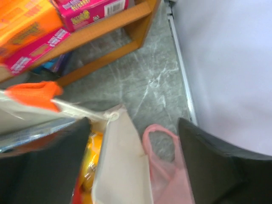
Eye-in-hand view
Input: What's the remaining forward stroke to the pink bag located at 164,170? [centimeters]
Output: 4.7
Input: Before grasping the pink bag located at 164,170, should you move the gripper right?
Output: Yes.
